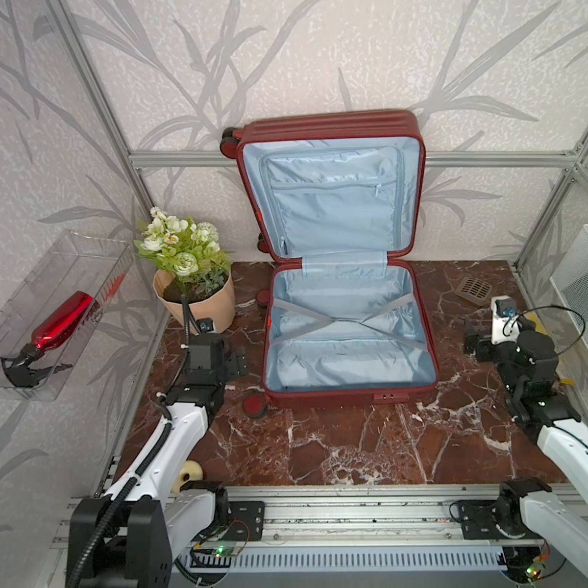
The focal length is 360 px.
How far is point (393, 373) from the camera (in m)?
0.955
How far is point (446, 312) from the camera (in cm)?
110.4
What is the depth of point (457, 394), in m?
0.937
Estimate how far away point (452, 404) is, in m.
0.927
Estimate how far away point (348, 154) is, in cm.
81.1
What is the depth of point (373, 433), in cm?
87.2
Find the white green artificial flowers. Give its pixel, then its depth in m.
(205, 263), 0.980 m
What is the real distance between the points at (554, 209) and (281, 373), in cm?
92.5
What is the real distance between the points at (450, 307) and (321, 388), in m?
0.482
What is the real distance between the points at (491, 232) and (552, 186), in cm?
21.1
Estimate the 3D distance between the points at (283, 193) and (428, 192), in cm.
44.2
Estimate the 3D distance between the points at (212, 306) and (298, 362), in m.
0.265
